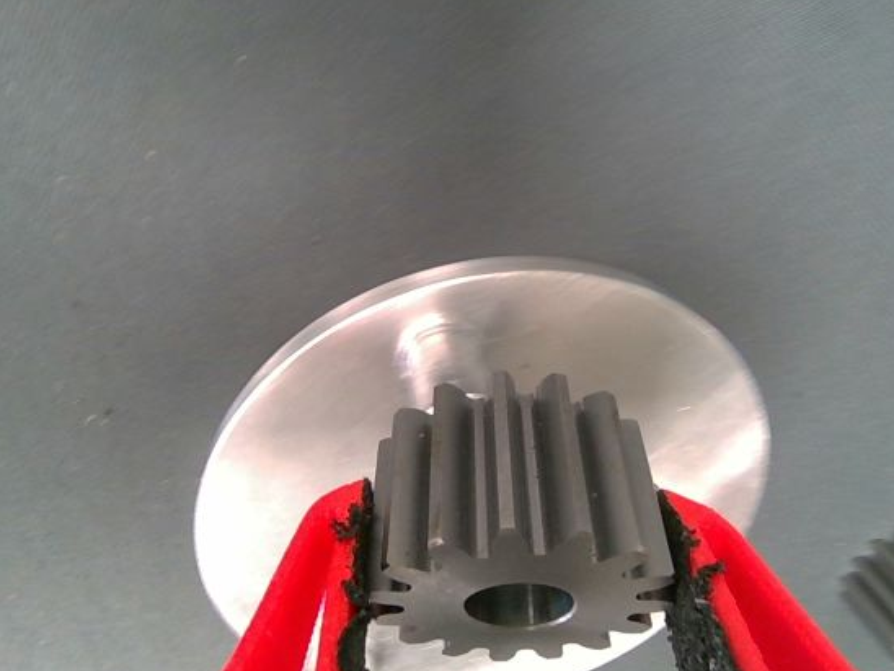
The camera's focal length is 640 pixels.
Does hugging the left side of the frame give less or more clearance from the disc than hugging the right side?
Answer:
less
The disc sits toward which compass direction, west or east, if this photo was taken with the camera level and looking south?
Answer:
east
